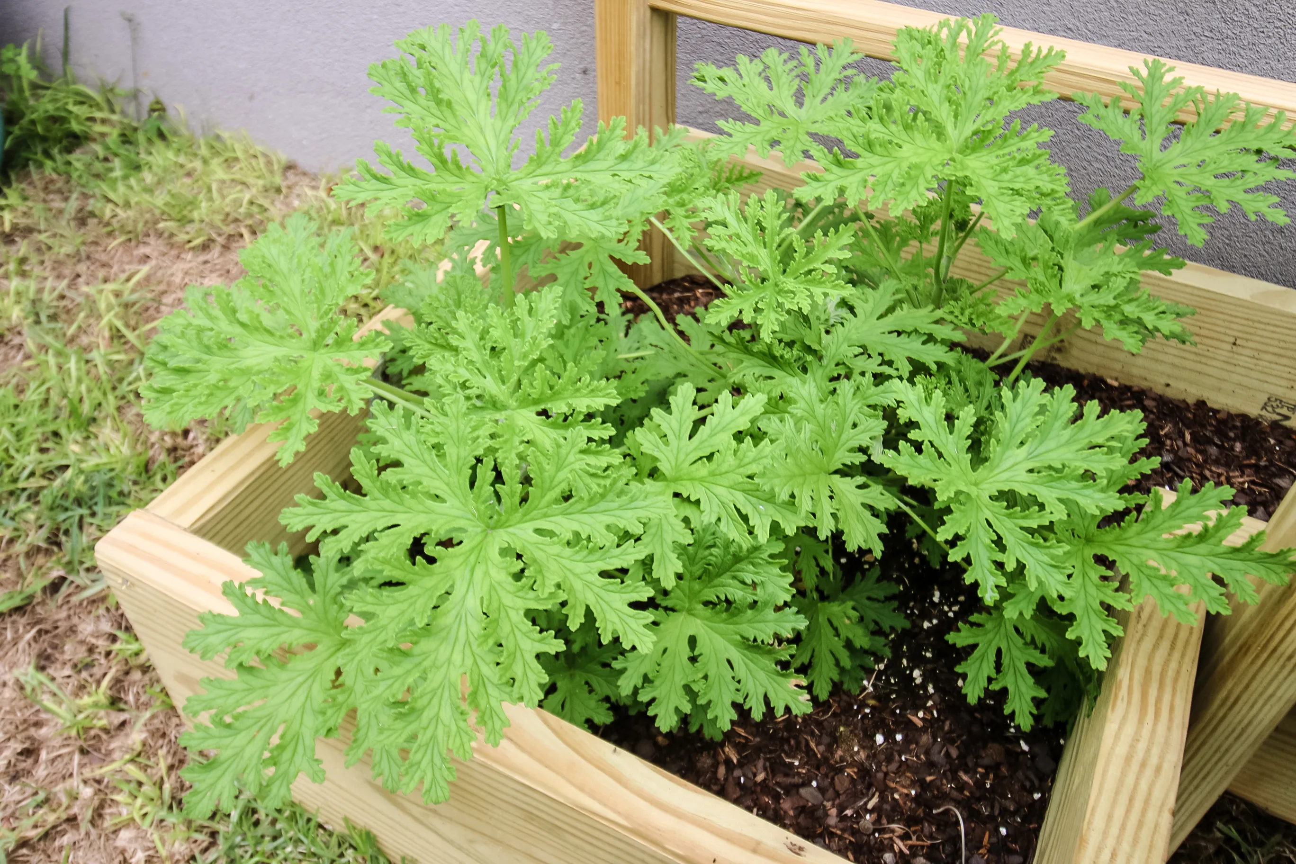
* **depth to the spot at (x=699, y=1):** 901 mm
* **larger camera distance the green leaf near (x=471, y=571) or the light-colored wood plank near (x=257, y=480):** the light-colored wood plank
* **the leaf stem near (x=504, y=256) depth estimate:** 758 mm
* **distance between the green foliage near (x=951, y=127) and the light-colored wood plank near (x=257, y=480):** 530 mm
* **the plant stalk near (x=941, y=247) ↔ the green leaf near (x=471, y=571) distance:** 400 mm
